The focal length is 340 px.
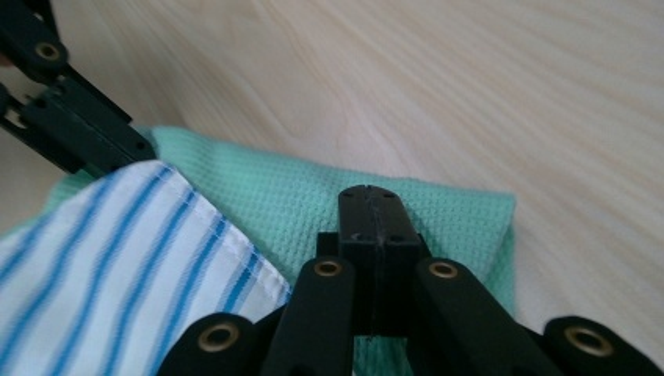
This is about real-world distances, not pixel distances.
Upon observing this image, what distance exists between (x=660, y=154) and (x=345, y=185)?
11.9 centimetres

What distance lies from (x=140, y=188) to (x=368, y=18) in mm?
136

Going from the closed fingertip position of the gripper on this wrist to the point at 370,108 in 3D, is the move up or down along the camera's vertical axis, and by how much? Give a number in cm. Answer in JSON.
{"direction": "up", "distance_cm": 4.1}

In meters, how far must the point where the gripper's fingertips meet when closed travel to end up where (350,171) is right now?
0.026

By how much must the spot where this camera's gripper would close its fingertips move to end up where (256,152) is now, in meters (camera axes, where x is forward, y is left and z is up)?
(0.020, 0.038, 0.020)

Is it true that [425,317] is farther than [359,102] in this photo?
No

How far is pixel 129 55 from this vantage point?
0.601ft

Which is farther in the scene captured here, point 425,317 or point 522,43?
point 522,43

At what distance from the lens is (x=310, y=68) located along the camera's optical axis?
163 millimetres

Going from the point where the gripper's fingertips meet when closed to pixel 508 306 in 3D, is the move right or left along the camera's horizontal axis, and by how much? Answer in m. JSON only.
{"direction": "right", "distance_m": 0.047}

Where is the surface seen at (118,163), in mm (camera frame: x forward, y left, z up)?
(120, 75, 8)

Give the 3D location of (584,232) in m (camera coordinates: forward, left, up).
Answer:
(0.115, -0.087, -0.015)

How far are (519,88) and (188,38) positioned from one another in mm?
168

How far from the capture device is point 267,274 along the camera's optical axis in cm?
8.9

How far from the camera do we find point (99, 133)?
0.117m

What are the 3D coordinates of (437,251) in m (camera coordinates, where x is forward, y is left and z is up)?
(0.093, -0.029, -0.017)

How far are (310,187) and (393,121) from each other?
6.0cm

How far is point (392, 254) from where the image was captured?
0.237 ft

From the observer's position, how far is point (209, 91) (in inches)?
6.44

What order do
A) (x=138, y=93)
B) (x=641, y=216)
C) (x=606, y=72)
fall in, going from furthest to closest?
(x=138, y=93) > (x=606, y=72) > (x=641, y=216)

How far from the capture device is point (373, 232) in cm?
7.7

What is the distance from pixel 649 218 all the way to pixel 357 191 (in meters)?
0.103

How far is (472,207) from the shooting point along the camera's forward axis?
3.80 inches

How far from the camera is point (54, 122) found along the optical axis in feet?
0.366

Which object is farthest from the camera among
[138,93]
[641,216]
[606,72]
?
[138,93]
